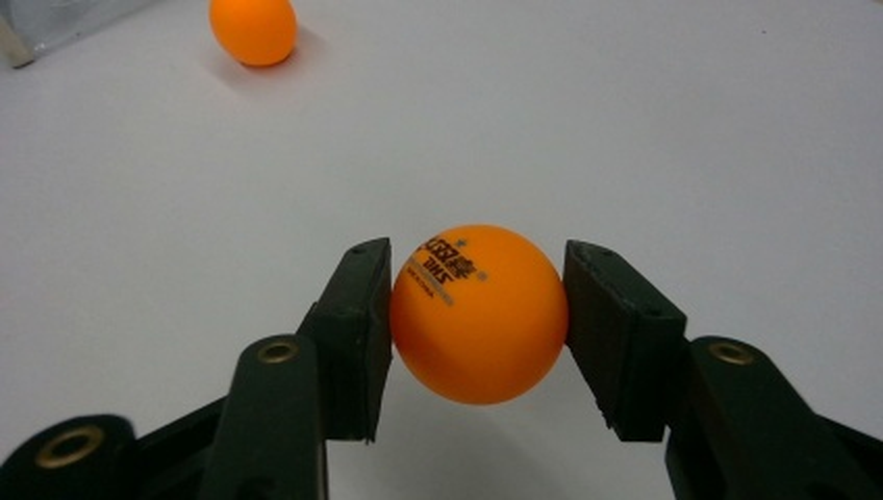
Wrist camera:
Q1. What would you say the width of the orange ball at (x=480, y=298) is? No need to be exact.
A1. 3 centimeters

